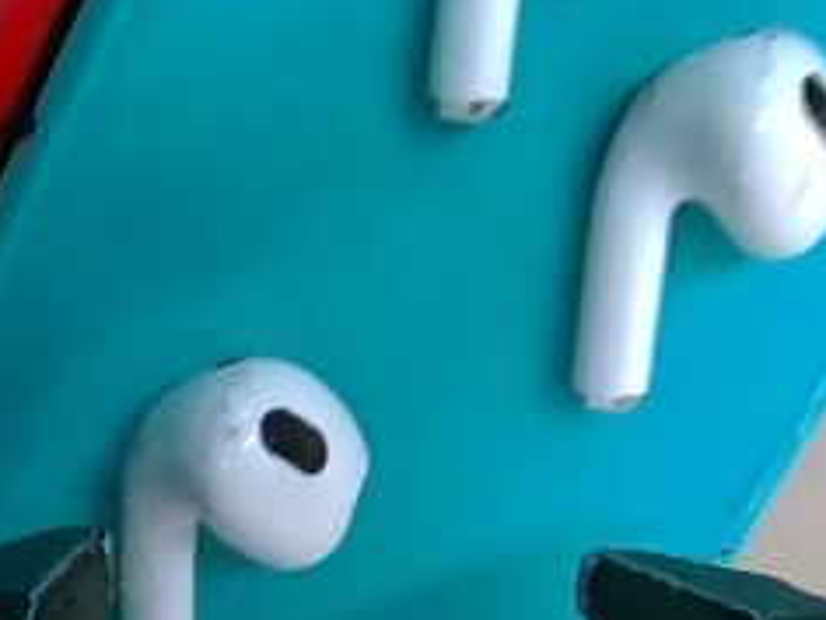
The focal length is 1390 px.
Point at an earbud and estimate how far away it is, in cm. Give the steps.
Position in the image: (222, 499)
Edges: (124, 604), (329, 388)
Apparent size = sqrt((329 - 124)^2 + (604 - 388)^2) = 298 px
Actual size ≈ 2.3 cm
Depth = focal length * actual size / apparent size = 1390 * 2.3 / 298 = 10.7 cm
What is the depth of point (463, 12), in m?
0.099
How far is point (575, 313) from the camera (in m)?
0.111
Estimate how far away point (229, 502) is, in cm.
9.9
